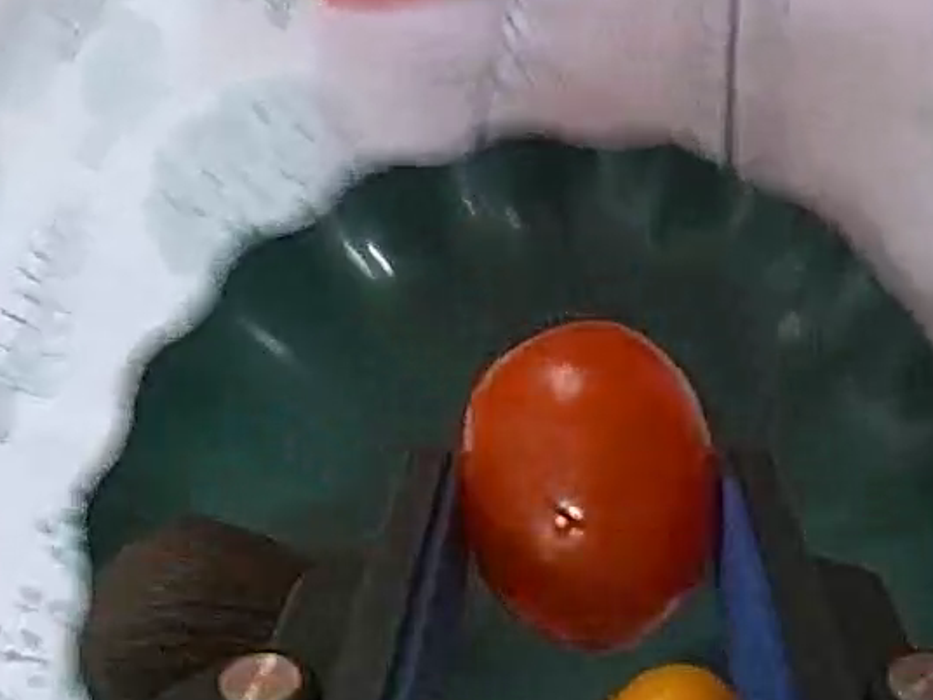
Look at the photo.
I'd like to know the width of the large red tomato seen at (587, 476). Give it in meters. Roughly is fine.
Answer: 0.03 m
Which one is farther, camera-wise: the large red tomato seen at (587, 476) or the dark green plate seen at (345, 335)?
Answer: The dark green plate
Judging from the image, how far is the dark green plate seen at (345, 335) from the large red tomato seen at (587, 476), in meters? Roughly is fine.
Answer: 0.21 m
